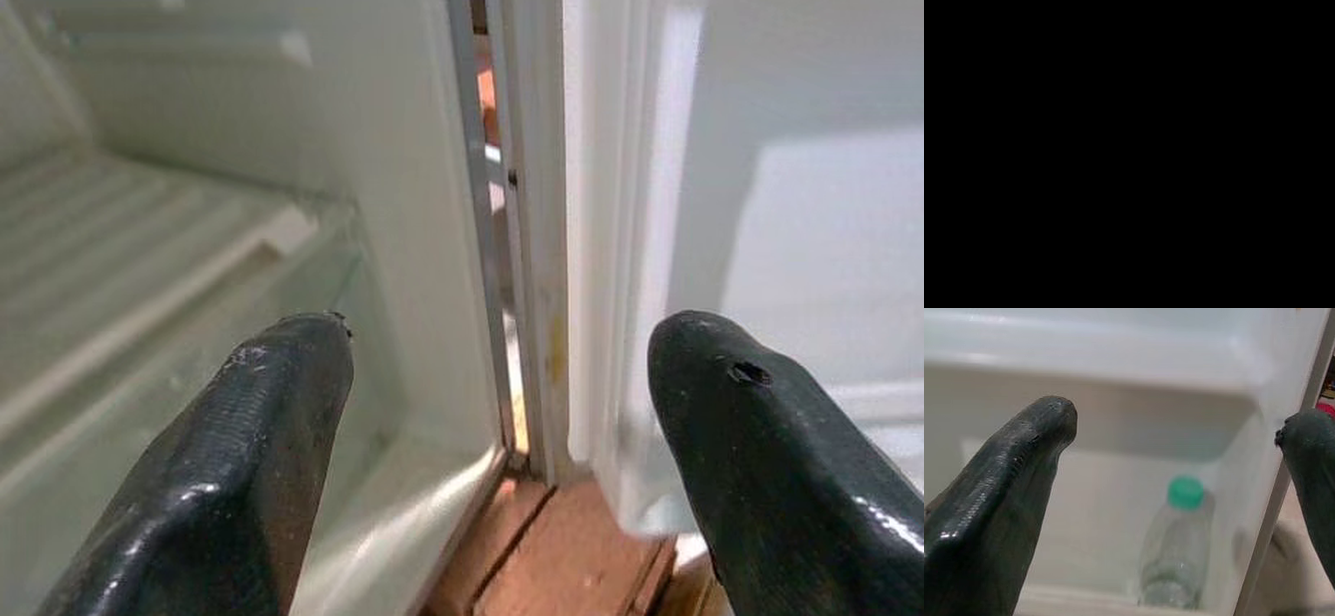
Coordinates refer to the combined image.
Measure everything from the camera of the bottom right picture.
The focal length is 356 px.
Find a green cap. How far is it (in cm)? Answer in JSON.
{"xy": [1185, 493], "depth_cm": 29.3}
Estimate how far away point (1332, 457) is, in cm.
7.6
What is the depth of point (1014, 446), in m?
0.07
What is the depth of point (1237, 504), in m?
0.26
